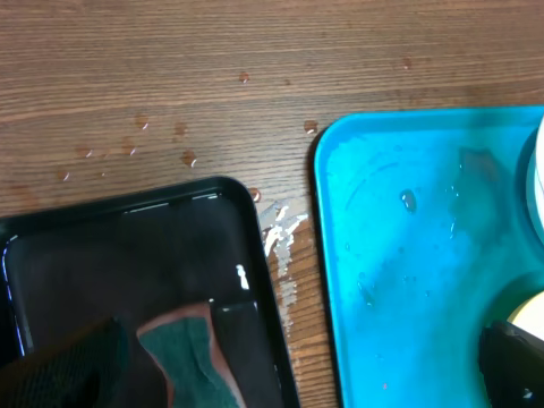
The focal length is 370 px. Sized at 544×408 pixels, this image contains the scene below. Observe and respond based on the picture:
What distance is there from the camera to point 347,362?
1.006 ft

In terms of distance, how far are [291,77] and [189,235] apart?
164 mm

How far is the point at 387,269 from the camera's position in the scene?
322mm

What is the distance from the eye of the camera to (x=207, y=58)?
1.047ft

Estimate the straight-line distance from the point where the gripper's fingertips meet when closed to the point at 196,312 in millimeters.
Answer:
200

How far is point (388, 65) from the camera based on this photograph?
0.347 m

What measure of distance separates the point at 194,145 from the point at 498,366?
10.64 inches

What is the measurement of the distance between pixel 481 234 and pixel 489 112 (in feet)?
0.398

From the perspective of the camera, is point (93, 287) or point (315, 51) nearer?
point (93, 287)

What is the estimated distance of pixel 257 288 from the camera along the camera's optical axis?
0.301 meters

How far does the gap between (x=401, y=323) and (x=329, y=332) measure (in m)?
0.067

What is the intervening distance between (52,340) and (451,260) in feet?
1.095

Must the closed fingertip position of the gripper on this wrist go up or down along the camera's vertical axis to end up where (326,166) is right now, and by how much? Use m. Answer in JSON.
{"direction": "up", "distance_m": 0.067}

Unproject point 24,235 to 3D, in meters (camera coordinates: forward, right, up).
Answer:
(0.276, -0.176, -0.022)

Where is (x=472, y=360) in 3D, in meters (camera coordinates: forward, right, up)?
(0.326, 0.187, -0.147)

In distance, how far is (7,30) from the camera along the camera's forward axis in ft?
0.971

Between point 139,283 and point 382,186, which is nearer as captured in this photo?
point 139,283

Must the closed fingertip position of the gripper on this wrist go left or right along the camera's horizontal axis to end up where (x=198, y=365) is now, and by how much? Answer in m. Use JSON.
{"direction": "left", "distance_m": 0.058}

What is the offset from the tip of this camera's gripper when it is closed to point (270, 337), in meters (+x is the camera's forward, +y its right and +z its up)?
(0.204, -0.008, -0.074)

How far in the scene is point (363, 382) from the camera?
12.15 inches

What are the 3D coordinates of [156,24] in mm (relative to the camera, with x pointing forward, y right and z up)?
(315, -95, 150)

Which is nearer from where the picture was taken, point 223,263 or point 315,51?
point 223,263

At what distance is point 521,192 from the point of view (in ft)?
1.162

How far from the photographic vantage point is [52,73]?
298mm

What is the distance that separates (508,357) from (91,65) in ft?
1.088
